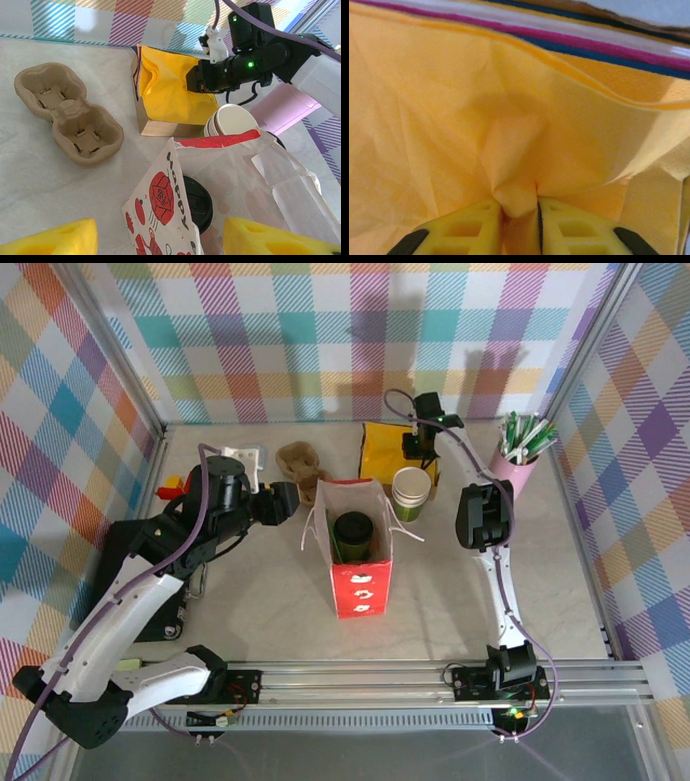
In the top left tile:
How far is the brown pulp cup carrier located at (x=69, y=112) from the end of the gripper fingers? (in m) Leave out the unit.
0.350
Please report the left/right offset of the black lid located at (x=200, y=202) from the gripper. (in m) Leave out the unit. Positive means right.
+0.058
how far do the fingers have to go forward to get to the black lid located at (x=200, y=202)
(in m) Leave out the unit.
0.184
